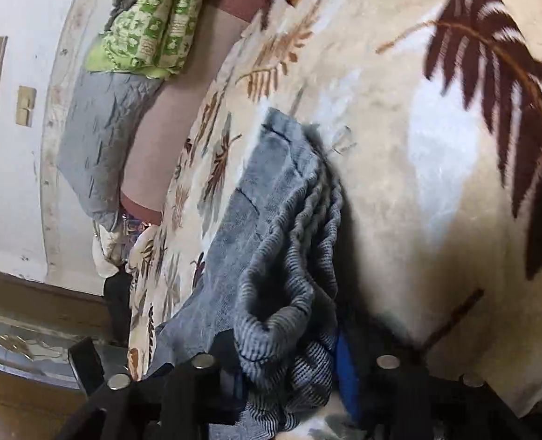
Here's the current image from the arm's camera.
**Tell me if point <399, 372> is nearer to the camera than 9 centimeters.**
yes

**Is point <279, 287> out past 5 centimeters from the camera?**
yes

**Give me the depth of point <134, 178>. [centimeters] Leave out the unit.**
81.1

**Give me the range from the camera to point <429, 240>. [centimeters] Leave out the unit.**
9.5

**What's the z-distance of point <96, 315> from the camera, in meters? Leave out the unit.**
1.380

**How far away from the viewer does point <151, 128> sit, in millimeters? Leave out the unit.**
712

